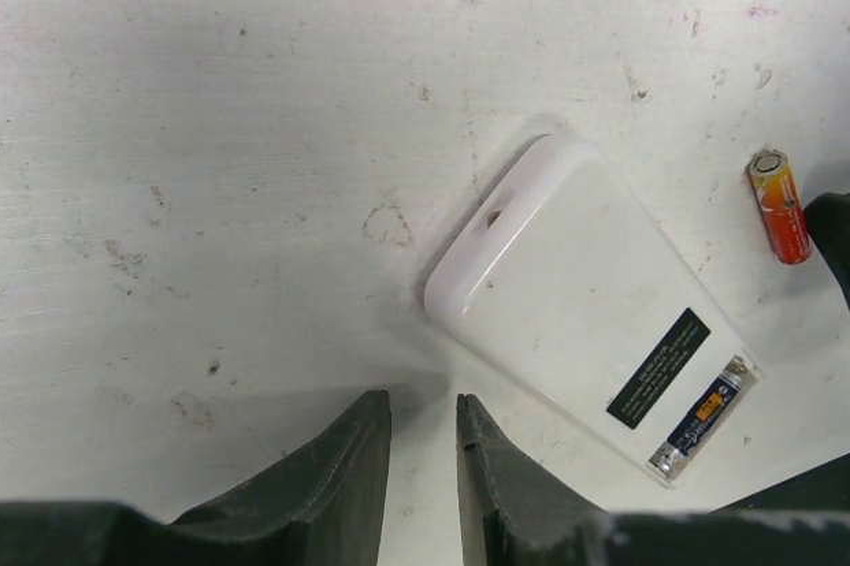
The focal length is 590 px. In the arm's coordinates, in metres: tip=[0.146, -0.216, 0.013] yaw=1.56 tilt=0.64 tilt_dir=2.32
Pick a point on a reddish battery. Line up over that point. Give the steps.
Reddish battery: at (769, 171)
Where the gripper would land: (409, 389)
Error right in the image: about 0.116 m
Error up in the image: about 0.047 m
Image right, in the arm's axes = (cos(yaw), sin(yaw)) = (cos(1.56), sin(1.56)) = (0.011, 1.000)
Image up, in the arm's axes = (-sin(yaw), cos(yaw)) = (-1.000, 0.011)
Move = error right * image right + error up * image up = 0.116 * (0.011, 1.000) + 0.047 * (-1.000, 0.011) = (-0.046, 0.117) m
Target = tip + move = (0.146, -0.216) + (-0.046, 0.117) = (0.100, -0.099) m
Length of the move = sqrt((-0.046)^2 + 0.117^2) = 0.126 m
Already lined up (within 0.02 m)? 0.126 >= 0.02, so no
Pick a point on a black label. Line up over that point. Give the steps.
Black label: at (664, 362)
Where the gripper would land: (409, 389)
Error right in the image: about 0.071 m
Error up in the image: about -0.001 m
Image right, in the arm's axes = (cos(yaw), sin(yaw)) = (cos(1.56), sin(1.56)) = (0.011, 1.000)
Image up, in the arm's axes = (-sin(yaw), cos(yaw)) = (-1.000, 0.011)
Move = error right * image right + error up * image up = 0.071 * (0.011, 1.000) + (-0.001) * (-1.000, 0.011) = (0.002, 0.071) m
Target = tip + move = (0.146, -0.216) + (0.002, 0.071) = (0.148, -0.145) m
Length of the move = sqrt(0.002^2 + 0.071^2) = 0.071 m
Already lined up (within 0.02 m)? 0.071 >= 0.02, so no
